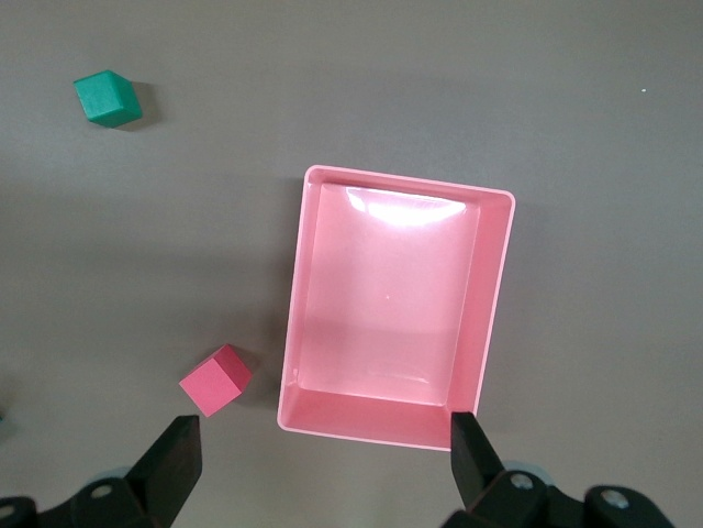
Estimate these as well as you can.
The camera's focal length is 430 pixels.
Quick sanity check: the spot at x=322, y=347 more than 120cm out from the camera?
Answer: No
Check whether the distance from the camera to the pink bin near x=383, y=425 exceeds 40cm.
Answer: Yes
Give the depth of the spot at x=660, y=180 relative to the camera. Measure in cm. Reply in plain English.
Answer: I'd say 56.9cm.
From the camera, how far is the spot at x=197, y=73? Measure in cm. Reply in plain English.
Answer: Roughly 55.9cm from the viewpoint.
